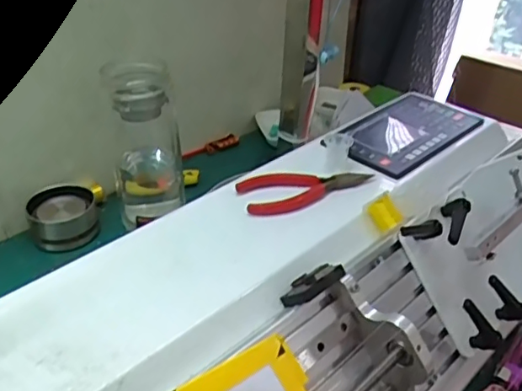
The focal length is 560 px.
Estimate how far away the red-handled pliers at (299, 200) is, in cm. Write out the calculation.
Edge pixels: (236, 184), (363, 183)
Actual span across the view ≈ 11.1 cm
Span in the image = √((363 − 236)² + (184 − 183)²) = 127 px
Depth = focal length × actual span ÷ span in the image = 560 × 11.1 ÷ 127 = 48.9 cm
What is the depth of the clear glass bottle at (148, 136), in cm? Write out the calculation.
Edge pixels: (134, 61), (156, 219)
Actual span across the view ≈ 17.7 cm
Span in the image = √((156 − 134)² + (219 − 61)²) = 160 px
Depth = focal length × actual span ÷ span in the image = 560 × 17.7 ÷ 160 = 62.0 cm
